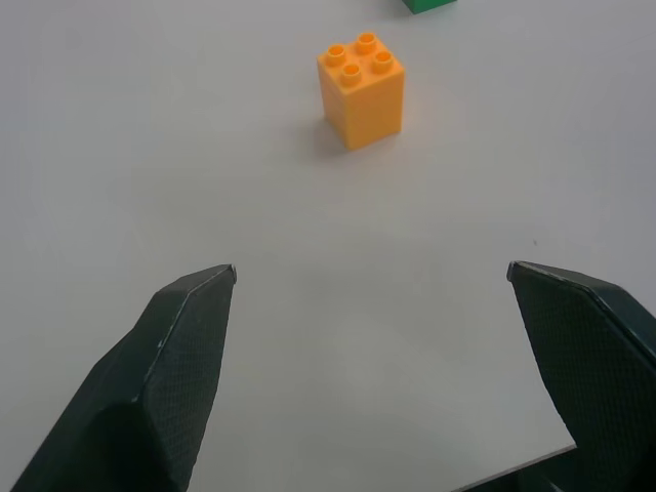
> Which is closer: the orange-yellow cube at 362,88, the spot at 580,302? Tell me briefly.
Closer: the spot at 580,302
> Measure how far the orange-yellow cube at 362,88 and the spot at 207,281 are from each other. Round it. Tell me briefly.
Roughly 0.13 m in a straight line.
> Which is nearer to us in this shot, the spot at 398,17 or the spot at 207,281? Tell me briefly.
The spot at 207,281, by the look of it.
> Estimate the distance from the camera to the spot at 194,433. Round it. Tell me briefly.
It's about 0.07 m away.
